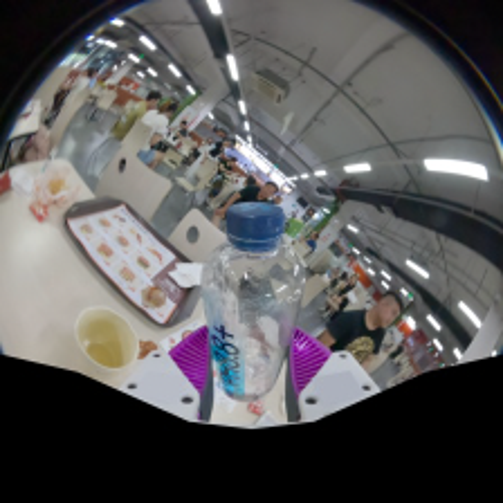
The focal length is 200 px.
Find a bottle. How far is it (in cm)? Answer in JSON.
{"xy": [252, 284], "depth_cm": 8.4}
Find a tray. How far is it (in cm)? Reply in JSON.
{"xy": [124, 221], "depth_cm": 50.3}
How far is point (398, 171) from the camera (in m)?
3.01
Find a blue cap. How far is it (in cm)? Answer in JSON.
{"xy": [250, 225], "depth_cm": 8.3}
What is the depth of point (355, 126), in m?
2.93
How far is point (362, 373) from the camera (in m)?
0.07
